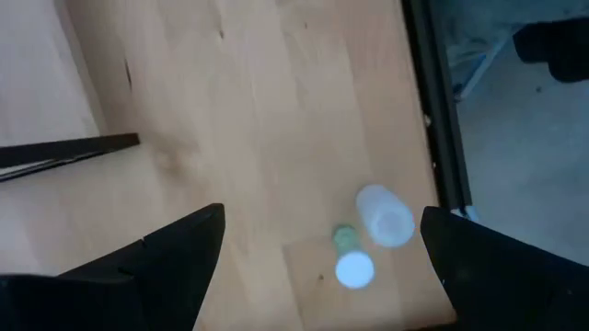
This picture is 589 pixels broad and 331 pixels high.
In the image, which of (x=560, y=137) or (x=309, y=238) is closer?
(x=309, y=238)

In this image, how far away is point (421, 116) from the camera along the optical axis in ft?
0.833

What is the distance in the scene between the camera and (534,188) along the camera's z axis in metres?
1.042

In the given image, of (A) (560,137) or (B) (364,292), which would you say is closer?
(B) (364,292)

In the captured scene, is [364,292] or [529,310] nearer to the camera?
[529,310]

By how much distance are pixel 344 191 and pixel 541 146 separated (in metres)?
1.107

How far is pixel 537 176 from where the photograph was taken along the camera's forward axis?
40.74 inches

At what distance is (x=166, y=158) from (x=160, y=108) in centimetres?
4.4

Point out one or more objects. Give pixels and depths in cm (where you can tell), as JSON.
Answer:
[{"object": "clear bottle", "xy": [385, 214]}, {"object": "green bottle", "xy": [352, 265], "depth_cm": 20.7}]

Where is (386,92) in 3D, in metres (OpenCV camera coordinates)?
(0.075, -0.064, 0.250)

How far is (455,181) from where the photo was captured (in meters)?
0.255

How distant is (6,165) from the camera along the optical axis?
15.1 centimetres

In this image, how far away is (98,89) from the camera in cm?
26.0

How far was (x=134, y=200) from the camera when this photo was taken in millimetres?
274

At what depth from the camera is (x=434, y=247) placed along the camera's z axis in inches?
3.87

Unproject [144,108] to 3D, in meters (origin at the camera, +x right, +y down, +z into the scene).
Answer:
(-0.134, -0.053, 0.260)

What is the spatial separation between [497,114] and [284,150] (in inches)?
40.61

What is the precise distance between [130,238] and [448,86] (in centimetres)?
31.5
